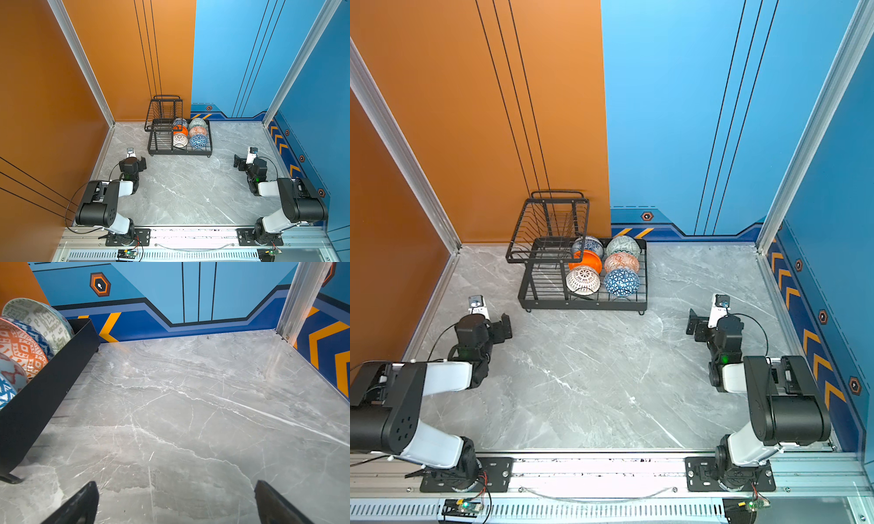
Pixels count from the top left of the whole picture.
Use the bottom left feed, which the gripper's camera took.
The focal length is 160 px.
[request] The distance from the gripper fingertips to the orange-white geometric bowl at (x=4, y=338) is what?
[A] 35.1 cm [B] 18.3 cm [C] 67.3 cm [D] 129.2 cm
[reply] A
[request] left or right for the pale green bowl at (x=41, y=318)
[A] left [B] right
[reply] A
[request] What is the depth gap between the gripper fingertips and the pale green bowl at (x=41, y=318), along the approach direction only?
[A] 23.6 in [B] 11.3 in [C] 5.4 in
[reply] B
